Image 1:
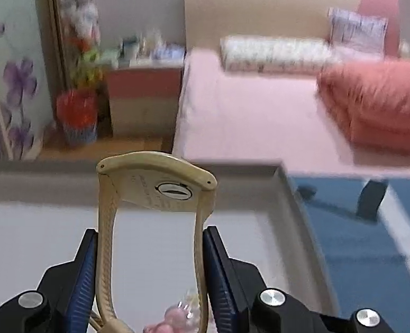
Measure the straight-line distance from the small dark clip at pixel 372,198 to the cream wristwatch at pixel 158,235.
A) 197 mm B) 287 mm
A)
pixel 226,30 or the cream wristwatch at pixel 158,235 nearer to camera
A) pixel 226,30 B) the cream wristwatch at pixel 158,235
B)
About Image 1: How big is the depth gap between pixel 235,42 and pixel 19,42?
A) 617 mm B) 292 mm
B)
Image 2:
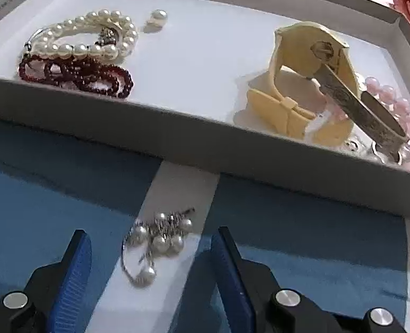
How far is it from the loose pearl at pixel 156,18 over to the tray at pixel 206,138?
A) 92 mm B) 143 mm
B)
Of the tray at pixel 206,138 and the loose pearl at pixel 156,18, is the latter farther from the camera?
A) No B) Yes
B)
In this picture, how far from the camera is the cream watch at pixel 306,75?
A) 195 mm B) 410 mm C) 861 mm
A)
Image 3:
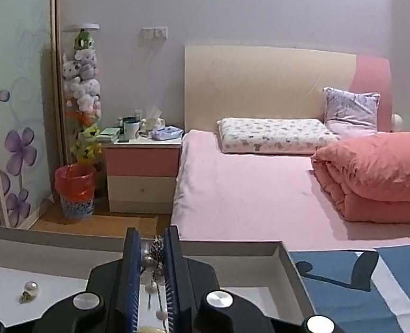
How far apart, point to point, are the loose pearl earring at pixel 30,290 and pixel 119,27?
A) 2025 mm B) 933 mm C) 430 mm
A)
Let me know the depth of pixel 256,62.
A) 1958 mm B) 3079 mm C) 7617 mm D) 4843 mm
A)
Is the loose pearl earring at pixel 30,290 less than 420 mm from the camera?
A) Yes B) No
A)
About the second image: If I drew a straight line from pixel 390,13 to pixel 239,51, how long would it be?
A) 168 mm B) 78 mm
A)
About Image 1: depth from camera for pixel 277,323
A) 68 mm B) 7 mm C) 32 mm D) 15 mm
A)
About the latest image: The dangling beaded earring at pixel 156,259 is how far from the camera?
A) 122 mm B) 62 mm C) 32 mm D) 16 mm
A)
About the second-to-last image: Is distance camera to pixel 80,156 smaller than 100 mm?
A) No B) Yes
A)
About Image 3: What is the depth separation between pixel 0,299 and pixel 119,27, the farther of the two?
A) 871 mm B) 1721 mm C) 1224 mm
B)
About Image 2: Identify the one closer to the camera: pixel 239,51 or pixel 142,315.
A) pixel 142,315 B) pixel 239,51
A)
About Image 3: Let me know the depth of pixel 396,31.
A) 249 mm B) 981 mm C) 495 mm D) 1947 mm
D)
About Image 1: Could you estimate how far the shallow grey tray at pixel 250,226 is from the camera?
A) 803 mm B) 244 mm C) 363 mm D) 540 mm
B)
